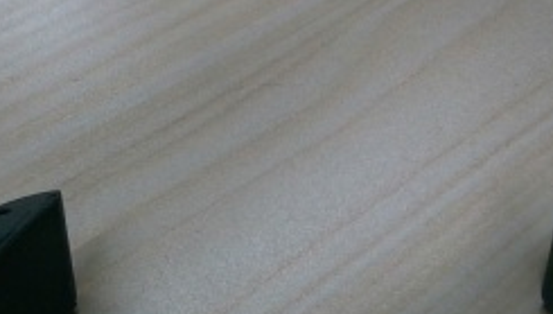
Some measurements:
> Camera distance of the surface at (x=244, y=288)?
~3.8 inches
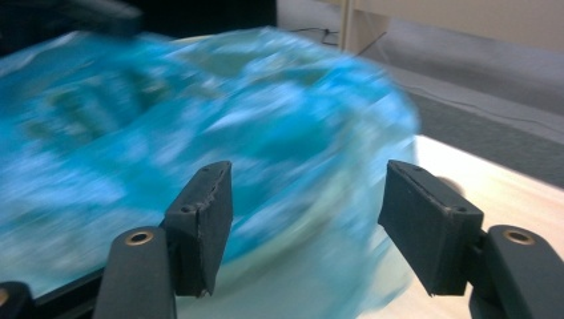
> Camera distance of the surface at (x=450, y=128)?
~53.4 inches
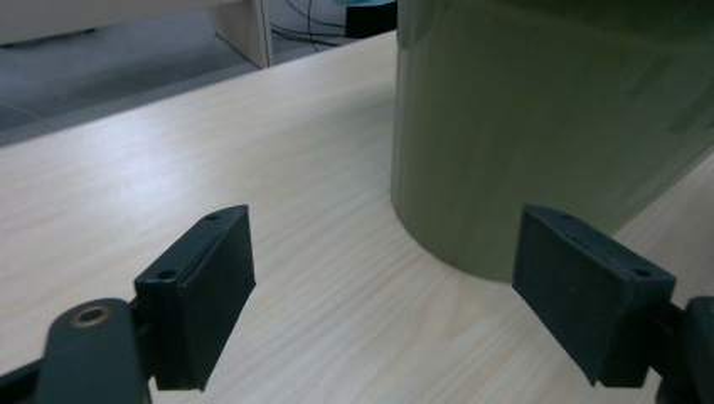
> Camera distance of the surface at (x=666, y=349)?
~2.5 inches
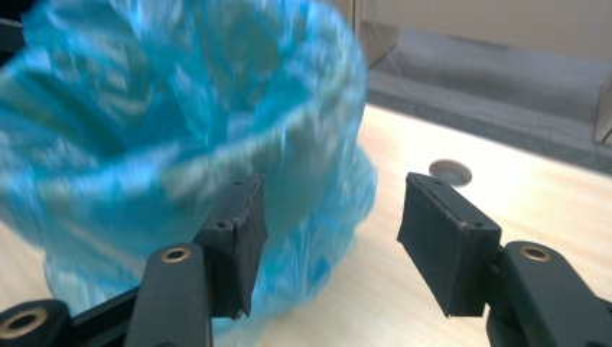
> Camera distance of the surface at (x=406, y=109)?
~62.6 inches
